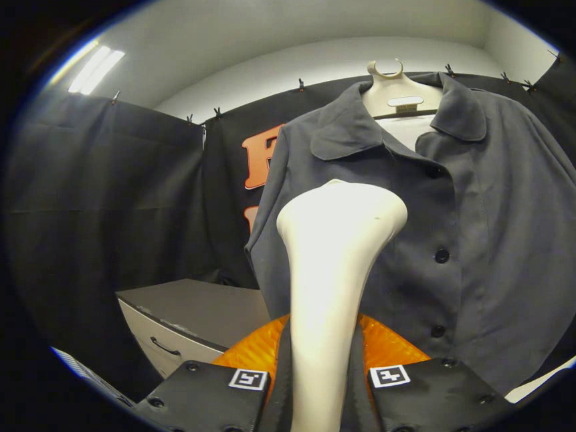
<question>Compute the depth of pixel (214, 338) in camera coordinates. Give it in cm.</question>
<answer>30.2 centimeters.</answer>
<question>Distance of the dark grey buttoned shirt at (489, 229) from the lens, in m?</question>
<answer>0.150 meters.</answer>
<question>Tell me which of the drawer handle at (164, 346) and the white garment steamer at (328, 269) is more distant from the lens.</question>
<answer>The drawer handle.</answer>
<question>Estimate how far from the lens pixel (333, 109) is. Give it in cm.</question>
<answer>27.6 centimeters.</answer>
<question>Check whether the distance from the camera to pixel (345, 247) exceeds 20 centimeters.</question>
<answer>No.</answer>
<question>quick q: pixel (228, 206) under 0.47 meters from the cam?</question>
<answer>No.</answer>
